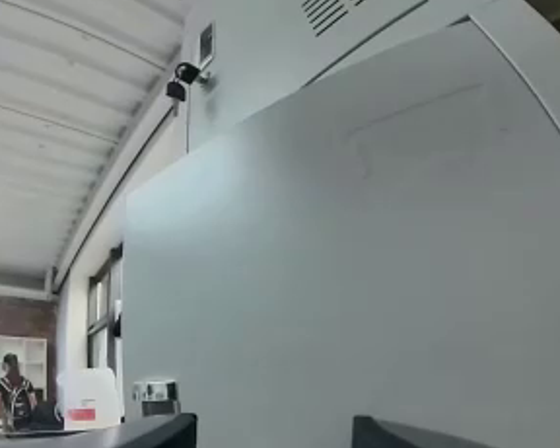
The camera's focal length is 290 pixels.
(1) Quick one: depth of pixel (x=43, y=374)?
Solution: 2.962 m
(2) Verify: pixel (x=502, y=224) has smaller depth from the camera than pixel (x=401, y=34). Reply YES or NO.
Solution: YES
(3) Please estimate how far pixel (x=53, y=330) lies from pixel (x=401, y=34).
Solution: 4.870 m
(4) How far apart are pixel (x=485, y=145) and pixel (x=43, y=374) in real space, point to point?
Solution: 4.786 m
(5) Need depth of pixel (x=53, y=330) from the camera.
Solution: 3.371 m
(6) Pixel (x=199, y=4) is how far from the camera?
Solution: 0.469 m
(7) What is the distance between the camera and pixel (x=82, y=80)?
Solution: 1.553 m
